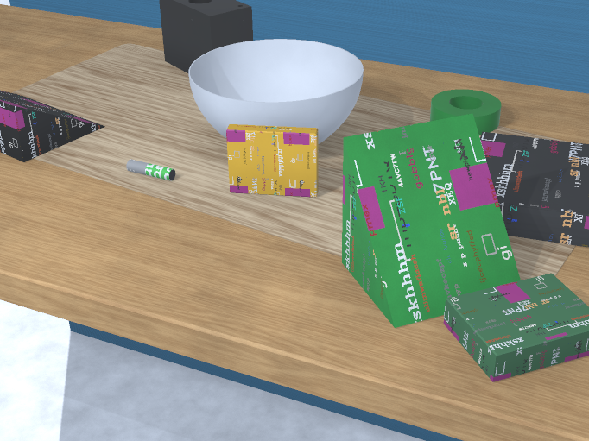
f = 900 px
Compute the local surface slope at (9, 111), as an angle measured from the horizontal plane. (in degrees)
90
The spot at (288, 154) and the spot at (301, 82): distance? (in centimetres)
17.2
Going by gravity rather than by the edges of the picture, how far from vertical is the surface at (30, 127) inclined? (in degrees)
0
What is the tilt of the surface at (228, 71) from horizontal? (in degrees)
72
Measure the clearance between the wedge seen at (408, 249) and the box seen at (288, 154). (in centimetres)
9.7
